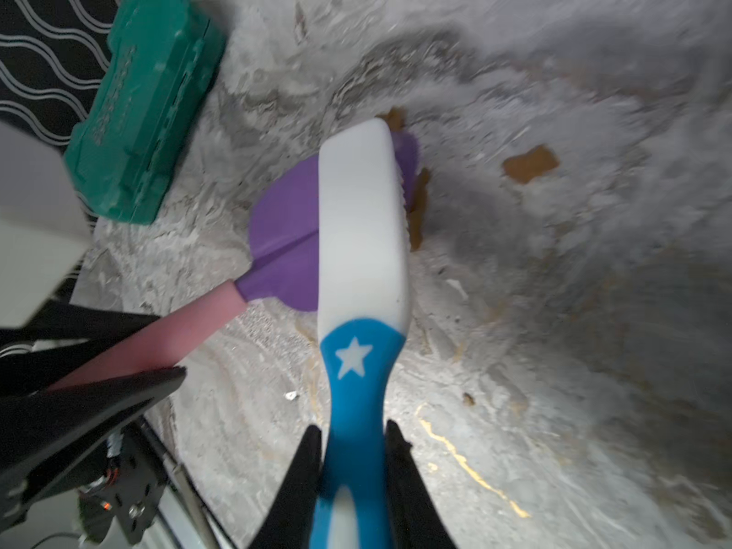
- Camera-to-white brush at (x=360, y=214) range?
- about 116mm
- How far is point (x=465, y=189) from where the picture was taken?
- about 199mm
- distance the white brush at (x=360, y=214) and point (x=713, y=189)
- about 166mm
